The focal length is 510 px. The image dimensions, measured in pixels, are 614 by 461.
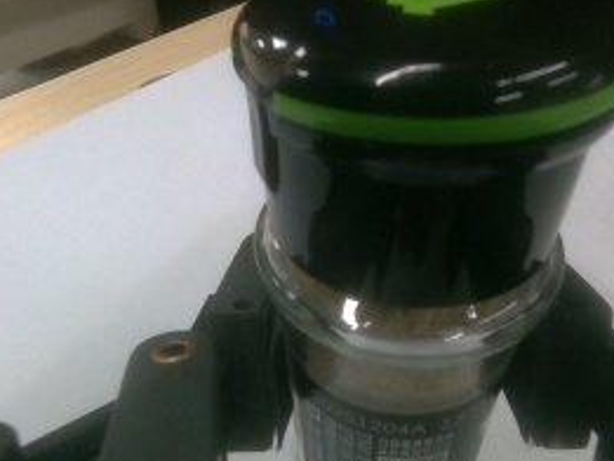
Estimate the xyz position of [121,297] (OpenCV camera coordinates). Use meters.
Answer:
(-0.069, 0.025, 0.194)

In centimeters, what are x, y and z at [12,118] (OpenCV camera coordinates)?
(-19.1, -7.3, 34.4)

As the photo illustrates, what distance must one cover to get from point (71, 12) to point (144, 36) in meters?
0.25

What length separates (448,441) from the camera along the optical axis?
0.07 metres

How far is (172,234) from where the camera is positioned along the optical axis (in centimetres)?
22.0

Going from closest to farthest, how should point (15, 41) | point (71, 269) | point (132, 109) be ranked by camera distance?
point (71, 269)
point (132, 109)
point (15, 41)

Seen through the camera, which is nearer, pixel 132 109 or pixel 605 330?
pixel 605 330

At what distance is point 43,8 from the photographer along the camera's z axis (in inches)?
53.61

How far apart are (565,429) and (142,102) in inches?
11.60

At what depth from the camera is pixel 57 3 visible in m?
1.39

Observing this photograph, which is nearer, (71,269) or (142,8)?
(71,269)

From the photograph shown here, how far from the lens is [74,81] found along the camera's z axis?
38.3cm

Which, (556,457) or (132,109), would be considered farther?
(132,109)

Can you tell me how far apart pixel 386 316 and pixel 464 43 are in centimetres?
2.9

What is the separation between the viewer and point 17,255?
213mm

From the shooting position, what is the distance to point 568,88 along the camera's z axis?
40 millimetres

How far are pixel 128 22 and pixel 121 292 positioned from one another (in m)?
1.60

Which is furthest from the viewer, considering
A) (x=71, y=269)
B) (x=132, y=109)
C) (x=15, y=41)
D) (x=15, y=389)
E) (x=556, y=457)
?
(x=15, y=41)

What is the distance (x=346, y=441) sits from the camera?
2.93 inches

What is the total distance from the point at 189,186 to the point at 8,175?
0.09 m

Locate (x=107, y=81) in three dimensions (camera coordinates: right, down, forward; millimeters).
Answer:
(-145, -109, 381)

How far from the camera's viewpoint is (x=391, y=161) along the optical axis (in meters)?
0.04

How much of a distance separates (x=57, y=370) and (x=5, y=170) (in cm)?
13.3
